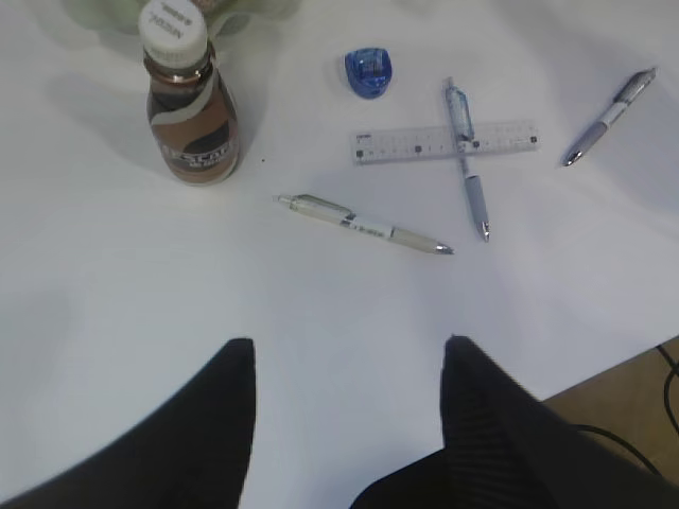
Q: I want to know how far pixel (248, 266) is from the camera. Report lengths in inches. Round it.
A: 16 in.
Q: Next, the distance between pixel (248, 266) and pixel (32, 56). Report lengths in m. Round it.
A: 0.24 m.
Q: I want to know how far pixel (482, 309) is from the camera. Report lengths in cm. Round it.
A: 42 cm.
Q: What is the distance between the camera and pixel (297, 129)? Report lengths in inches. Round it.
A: 17 in.
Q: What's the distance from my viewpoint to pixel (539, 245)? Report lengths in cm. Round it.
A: 44 cm.
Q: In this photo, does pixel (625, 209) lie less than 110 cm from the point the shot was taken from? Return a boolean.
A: True
